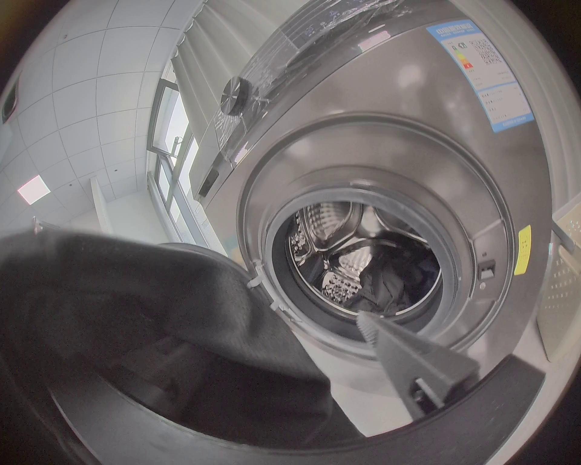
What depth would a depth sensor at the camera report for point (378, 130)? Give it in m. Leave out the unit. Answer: 0.119
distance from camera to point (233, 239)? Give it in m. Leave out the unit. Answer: 0.357
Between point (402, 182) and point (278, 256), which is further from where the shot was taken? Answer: point (278, 256)
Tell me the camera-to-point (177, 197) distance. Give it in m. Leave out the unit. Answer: 2.252
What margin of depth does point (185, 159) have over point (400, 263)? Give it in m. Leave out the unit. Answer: 1.545
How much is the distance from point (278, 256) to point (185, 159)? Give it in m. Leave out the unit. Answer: 2.401
